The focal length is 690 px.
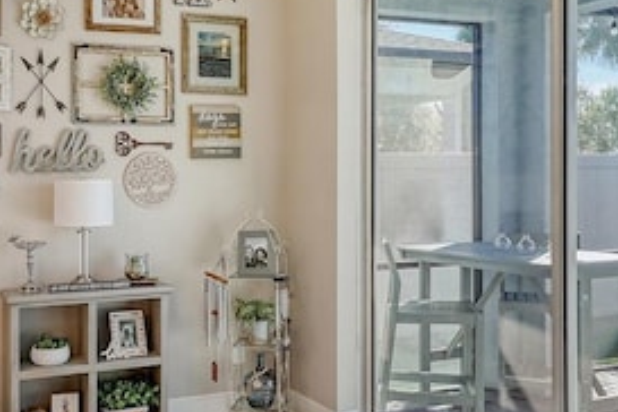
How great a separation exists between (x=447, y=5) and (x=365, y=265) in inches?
55.4

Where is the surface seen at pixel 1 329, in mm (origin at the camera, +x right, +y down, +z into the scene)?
(-1587, 645, 3376)

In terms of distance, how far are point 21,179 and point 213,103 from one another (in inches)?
46.8

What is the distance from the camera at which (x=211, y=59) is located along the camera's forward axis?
3.93 meters

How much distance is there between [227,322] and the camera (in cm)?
397

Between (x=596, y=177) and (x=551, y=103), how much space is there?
32 cm

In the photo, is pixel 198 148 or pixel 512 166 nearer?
pixel 512 166

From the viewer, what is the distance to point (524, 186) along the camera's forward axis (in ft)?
9.86

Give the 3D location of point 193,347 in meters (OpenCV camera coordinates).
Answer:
(-0.68, 0.81, 3.99)

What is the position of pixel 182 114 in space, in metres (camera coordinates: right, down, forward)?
(-0.73, -0.52, 3.85)

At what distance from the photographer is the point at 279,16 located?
13.7 ft

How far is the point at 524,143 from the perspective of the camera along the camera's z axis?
118 inches

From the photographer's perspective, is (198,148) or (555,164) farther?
(198,148)

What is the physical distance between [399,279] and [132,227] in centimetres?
143

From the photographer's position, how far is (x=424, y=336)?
3623 mm

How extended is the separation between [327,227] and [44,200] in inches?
60.4

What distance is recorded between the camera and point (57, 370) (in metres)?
3.31

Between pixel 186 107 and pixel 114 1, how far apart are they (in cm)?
72

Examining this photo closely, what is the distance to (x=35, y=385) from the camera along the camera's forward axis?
3488 millimetres

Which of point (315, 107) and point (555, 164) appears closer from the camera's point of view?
point (555, 164)

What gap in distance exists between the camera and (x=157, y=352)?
3.60m
